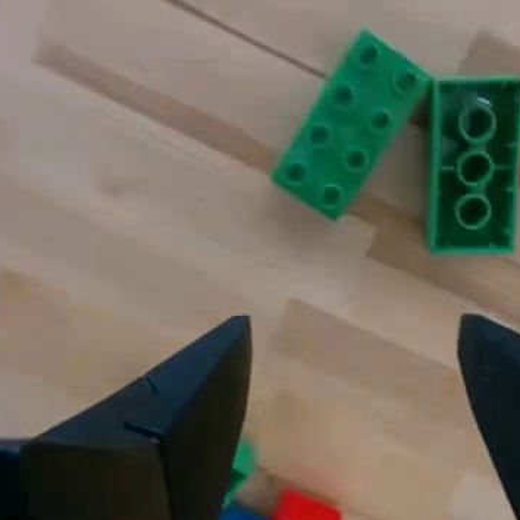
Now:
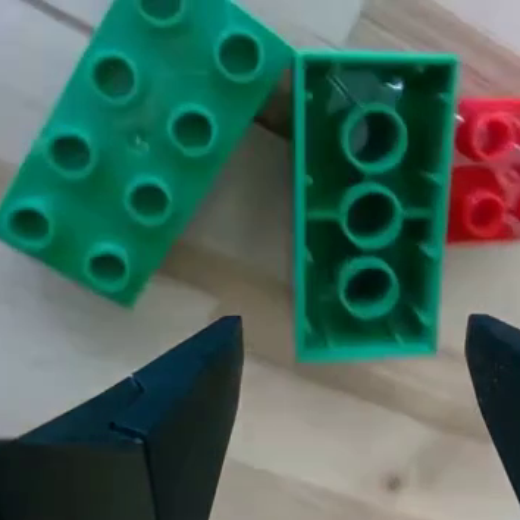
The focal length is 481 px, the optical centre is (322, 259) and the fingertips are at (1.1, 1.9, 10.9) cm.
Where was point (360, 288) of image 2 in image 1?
[468, 212]
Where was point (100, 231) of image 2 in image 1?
[329, 177]
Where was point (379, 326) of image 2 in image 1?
[479, 235]
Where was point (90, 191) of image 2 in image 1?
[326, 155]
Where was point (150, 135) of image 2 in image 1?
[358, 125]
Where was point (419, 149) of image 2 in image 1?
[503, 129]
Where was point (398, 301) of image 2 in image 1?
[491, 220]
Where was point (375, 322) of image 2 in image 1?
[477, 232]
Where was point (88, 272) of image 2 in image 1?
[321, 198]
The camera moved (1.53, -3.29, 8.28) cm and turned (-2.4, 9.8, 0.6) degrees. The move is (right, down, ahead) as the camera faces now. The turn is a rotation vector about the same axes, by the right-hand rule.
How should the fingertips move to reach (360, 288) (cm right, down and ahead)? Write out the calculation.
Match in image 1: (468, 212)
Lens distortion: small
Corrected for the turn = (468, 212) rotated by (2.4, -9.8, -0.6) degrees = (382, 193)
Shift in y = 193 - 288 = -95 px
Pixels from centre = 193 - 259 = -66 px
Depth = (focal length * move down - pixels from centre * move ahead) / shift = (481 * (-3.29) - (-66) * 8.28) / (-95) = (-1582.49 - (-546.48)) / (-95) = -1036.01 / (-95) = 10.9 cm
Right of the camera = (x - centre x) * depth / focal length = (360 - 322) * 10.9 / 481 = 0.9 cm
Down from the camera = (y - centre y) * depth / focal length = (288 - 259) * 10.9 / 481 = 0.7 cm
Offset = (right, down, depth) - fingertips = (0.9, 0.7, 10.9) - (1.1, 1.9, 10.9) = (-0.2, -1.2, 0.0) cm
Would closing now pinch that exact spot? maybe
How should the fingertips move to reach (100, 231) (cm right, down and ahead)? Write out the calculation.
Match in image 1: (329, 177)
Lens distortion: small
Corrected for the turn = (329, 177) rotated by (2.4, -9.8, -0.6) degrees = (245, 155)
Shift in x = 245 - 100 = 145 px
Pixels from centre = 245 - 322 = -77 px
Depth = (focal length * move right - pixels from centre * move ahead) / shift = (481 * 1.53 - (-77) * 8.28) / 145 = (735.93 - (-637.56)) / 145 = 1373.49 / 145 = 9.5 cm
Right of the camera = (x - centre x) * depth / focal length = (100 - 322) * 9.5 / 481 = -4.4 cm
Down from the camera = (y - centre y) * depth / focal length = (231 - 259) * 9.5 / 481 = -0.6 cm
Offset = (right, down, depth) - fingertips = (-4.4, -0.6, 9.5) - (1.1, 1.9, 10.9) = (-5.5, -2.5, -1.4) cm
Would closing now pinch that exact spot? no
